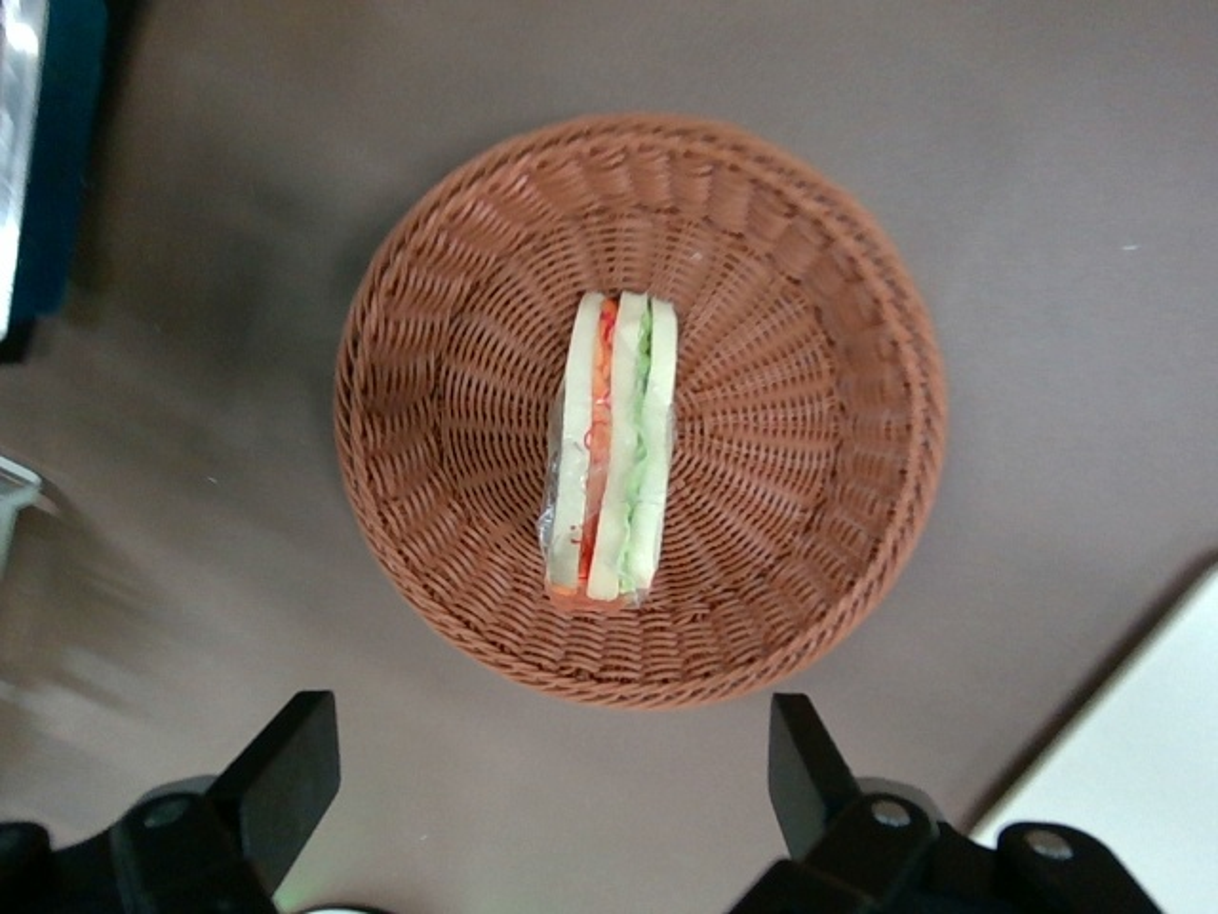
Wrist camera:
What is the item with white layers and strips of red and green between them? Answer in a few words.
A wrapped sandwich
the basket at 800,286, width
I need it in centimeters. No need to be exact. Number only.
29
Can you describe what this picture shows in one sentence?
A wrapped sandwich lies in a round reddish-brown wicker basket on a grayish-brown surface, with two black gripper fingers at the bottom of the view.
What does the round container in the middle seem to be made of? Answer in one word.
Wicker
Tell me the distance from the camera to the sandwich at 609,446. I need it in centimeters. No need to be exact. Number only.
33
